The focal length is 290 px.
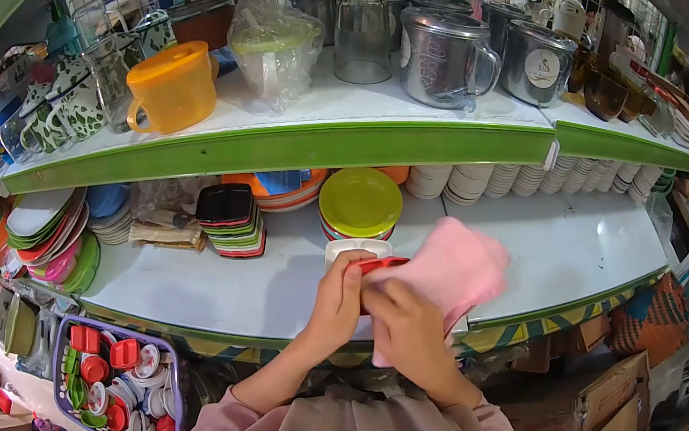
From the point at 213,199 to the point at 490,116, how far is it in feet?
1.437

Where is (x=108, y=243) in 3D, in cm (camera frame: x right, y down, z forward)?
(-59.6, 8.2, 54.9)

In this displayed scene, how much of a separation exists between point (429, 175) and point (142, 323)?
81.3 cm

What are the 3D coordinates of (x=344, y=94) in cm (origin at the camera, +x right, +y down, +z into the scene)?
(0.1, -12.0, 26.8)

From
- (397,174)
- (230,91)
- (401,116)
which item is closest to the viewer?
(401,116)

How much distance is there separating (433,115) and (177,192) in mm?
472

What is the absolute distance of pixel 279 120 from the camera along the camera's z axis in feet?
0.793

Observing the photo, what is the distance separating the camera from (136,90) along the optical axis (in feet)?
0.642

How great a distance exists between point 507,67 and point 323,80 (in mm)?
218

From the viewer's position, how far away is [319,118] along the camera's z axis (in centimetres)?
24.0

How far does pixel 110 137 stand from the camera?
25.9 centimetres

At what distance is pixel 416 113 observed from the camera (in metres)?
0.244

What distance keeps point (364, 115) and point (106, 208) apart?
23.52 inches

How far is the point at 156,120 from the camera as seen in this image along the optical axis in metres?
0.223

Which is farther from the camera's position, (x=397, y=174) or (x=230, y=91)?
(x=397, y=174)

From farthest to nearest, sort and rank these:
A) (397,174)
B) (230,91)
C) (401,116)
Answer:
(397,174), (230,91), (401,116)

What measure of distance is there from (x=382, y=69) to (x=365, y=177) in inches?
9.18

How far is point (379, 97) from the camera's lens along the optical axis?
0.865ft

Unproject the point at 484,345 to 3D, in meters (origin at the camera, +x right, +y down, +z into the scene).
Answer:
(0.329, 0.302, 0.562)

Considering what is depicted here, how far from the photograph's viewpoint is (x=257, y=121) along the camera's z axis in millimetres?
243

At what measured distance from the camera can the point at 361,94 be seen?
0.876 feet
